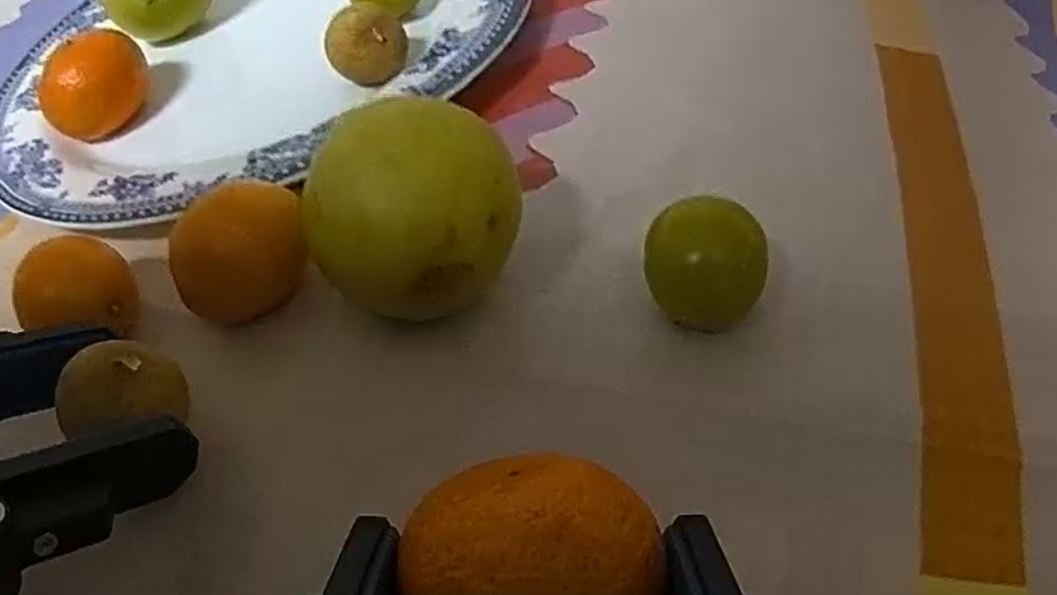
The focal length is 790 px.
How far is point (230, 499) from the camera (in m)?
0.156
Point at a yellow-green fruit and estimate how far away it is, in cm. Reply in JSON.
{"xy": [407, 187], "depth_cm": 15.4}
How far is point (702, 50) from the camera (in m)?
0.250
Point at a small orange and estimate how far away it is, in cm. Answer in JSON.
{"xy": [96, 77], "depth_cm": 22.7}
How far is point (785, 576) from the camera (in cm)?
13.8
